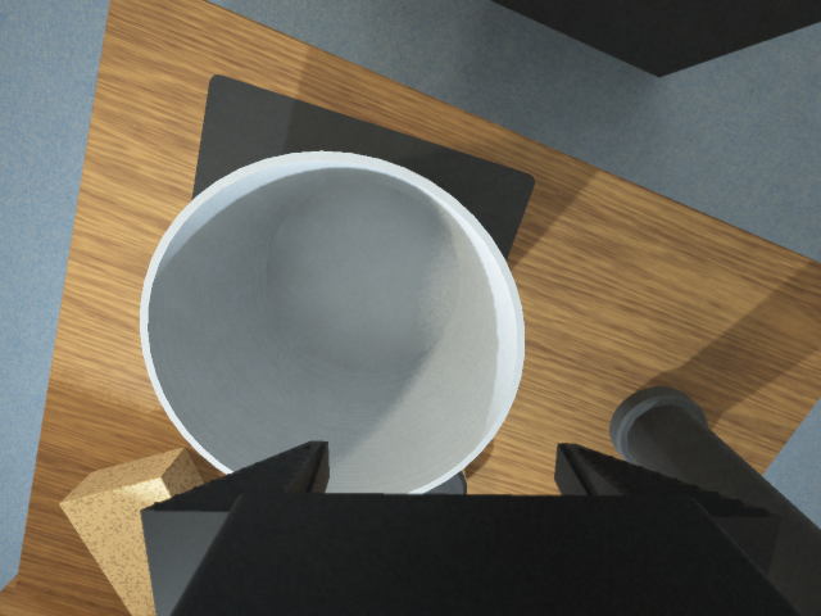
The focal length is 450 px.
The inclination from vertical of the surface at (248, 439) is 1 degree.
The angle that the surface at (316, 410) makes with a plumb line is 8 degrees.
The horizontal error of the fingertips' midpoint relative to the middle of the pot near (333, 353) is 6.0 cm.
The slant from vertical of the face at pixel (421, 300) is 90 degrees.
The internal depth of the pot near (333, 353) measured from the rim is 16.5 cm.
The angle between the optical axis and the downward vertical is 18 degrees.
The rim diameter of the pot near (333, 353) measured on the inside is 21.6 cm.
